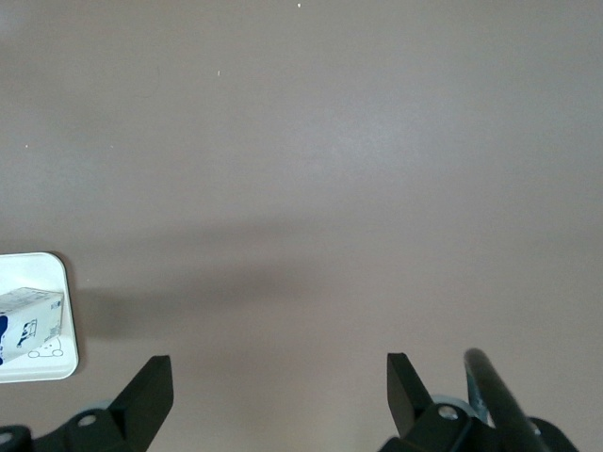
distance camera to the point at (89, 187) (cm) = 58.0
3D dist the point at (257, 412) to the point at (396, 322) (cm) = 28.8
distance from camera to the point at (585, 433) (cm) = 63.1
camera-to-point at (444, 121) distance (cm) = 55.9
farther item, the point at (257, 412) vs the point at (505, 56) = point at (257, 412)
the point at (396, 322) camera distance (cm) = 60.6
